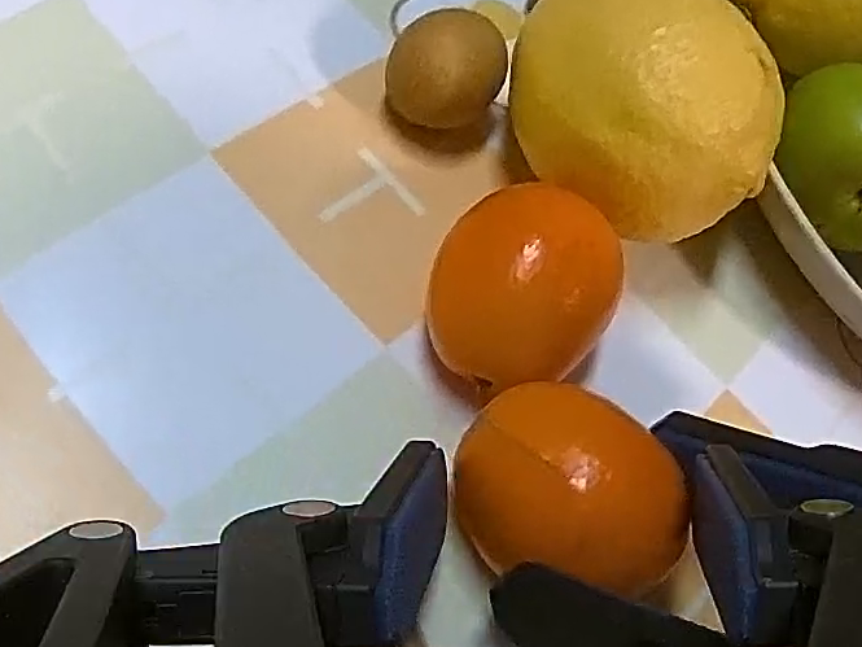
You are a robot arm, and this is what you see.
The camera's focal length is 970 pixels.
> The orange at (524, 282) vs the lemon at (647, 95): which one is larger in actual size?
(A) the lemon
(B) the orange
(A) the lemon
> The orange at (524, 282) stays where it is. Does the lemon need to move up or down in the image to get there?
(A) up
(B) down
(B) down
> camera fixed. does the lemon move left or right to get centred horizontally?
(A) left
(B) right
(A) left
